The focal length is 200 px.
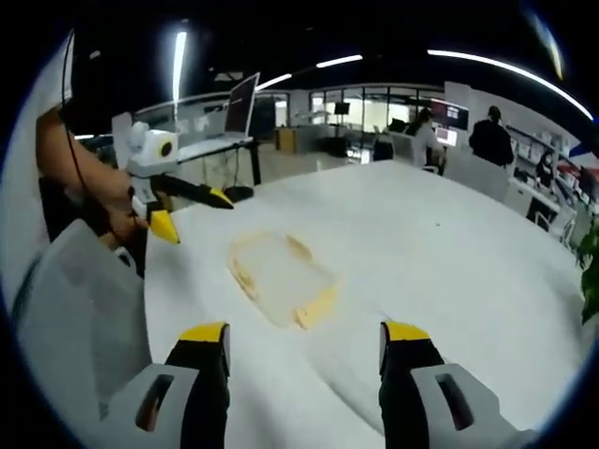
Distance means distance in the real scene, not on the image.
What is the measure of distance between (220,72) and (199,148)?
5.329 m

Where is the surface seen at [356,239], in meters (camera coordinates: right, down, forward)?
(0.101, 0.017, 0.364)

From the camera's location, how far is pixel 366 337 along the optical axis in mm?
196

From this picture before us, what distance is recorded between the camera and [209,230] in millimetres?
401

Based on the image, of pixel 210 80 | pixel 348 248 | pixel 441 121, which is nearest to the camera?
pixel 348 248

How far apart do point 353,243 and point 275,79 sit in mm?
6129

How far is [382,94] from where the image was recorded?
3949 mm

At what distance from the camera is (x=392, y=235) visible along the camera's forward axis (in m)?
0.374

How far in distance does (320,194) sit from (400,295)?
383mm

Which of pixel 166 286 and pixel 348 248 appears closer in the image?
pixel 166 286

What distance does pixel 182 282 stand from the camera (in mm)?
266

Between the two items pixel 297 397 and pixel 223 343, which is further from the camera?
pixel 297 397

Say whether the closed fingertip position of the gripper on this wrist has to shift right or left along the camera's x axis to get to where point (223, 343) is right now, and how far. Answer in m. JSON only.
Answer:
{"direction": "left", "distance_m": 0.050}

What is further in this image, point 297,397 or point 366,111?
point 366,111

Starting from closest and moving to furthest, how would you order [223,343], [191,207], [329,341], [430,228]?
[223,343] < [329,341] < [430,228] < [191,207]

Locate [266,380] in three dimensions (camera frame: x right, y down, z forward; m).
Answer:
(-0.037, 0.150, 0.156)

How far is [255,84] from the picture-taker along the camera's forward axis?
1.697ft

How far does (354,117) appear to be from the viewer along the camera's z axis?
456.0 centimetres

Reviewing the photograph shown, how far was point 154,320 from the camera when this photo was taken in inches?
7.87

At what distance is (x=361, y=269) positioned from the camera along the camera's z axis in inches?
11.56

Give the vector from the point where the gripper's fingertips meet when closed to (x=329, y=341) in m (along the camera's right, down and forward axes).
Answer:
(0.019, 0.068, 0.068)

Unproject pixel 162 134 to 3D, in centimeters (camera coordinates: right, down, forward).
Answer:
(-20.7, -14.3, 21.2)

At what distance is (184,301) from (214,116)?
19.227 feet

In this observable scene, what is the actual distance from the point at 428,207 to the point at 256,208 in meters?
0.484

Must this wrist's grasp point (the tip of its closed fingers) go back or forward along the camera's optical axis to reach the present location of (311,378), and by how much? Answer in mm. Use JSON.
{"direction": "forward", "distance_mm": 31}

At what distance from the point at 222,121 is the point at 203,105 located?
78.3cm

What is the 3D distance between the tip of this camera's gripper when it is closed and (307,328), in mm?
102
